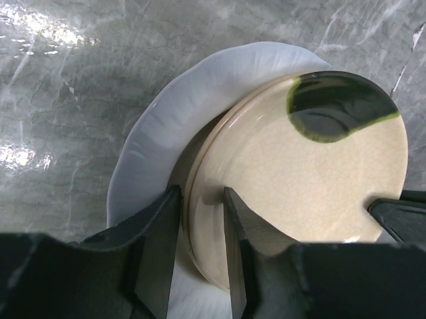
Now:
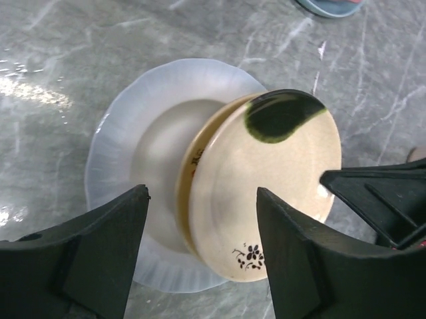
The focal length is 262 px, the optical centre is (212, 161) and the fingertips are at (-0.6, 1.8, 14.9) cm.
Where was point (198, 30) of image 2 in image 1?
[270, 2]
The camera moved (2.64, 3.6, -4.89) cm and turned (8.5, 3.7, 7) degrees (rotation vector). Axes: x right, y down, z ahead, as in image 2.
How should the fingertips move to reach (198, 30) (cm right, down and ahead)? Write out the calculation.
In image 1: (270, 2)
Lens distortion: small
Corrected for the turn = (270, 2) rotated by (-8.5, -3.7, -7) degrees = (233, 48)
Parallax in x = 233 − 198 = 35 px
Pixels from centre = 233 − 212 = 21 px
Depth = (focal length × move right − pixels from centre × move ahead) ÷ parallax = (262 × 2.64 − 21 × (-4.89)) ÷ 35 = (691.68 − (-102.69)) ÷ 35 = 794.37 ÷ 35 = 22.7 cm
Right of the camera = (x − centre x) × depth ÷ focal length = (198 − 212) × 22.7 ÷ 262 = -1.2 cm
Down from the camera = (y − centre y) × depth ÷ focal length = (30 − 161) × 22.7 ÷ 262 = -11.3 cm
Offset = (right, down, depth) − fingertips = (-1.2, -11.3, 22.7) − (-0.6, 1.8, 14.9) = (-0.6, -13.1, 7.8) cm
Between the fingers? no
